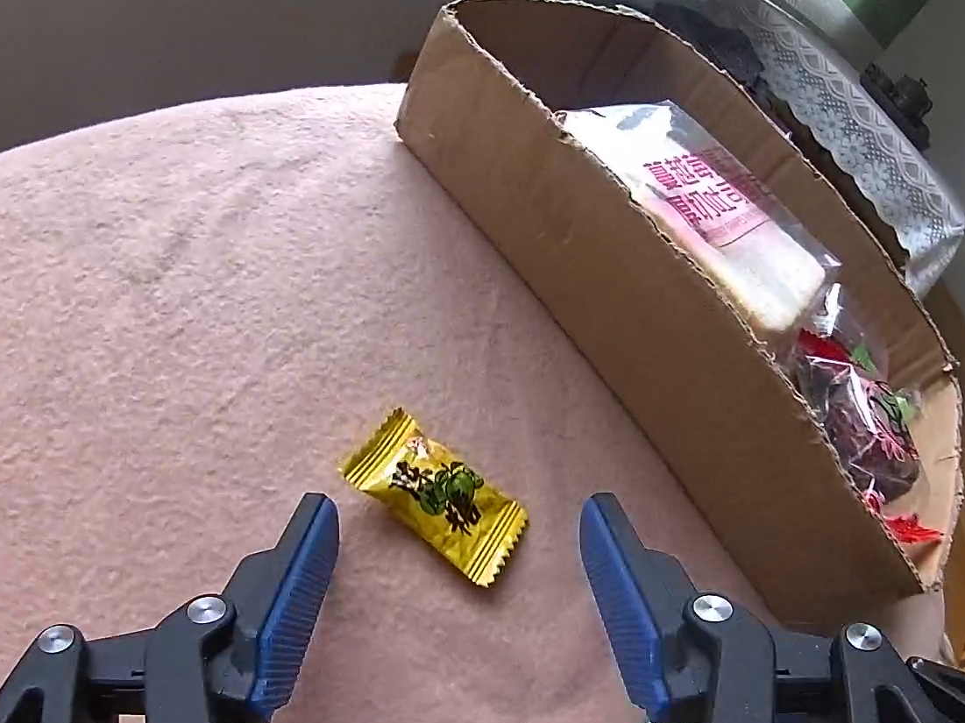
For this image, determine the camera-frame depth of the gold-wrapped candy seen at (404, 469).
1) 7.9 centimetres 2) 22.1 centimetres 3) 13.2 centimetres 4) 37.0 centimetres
3) 13.2 centimetres
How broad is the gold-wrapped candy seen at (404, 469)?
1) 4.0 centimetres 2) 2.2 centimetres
2) 2.2 centimetres
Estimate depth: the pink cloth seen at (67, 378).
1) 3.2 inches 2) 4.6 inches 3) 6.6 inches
2) 4.6 inches
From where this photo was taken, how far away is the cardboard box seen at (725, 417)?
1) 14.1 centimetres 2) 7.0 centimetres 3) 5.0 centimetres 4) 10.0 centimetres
1) 14.1 centimetres
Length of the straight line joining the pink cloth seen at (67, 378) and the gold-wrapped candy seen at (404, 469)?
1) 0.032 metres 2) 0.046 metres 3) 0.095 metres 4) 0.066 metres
3) 0.095 metres
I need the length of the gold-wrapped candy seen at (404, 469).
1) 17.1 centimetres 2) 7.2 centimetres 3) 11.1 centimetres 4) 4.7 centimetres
4) 4.7 centimetres
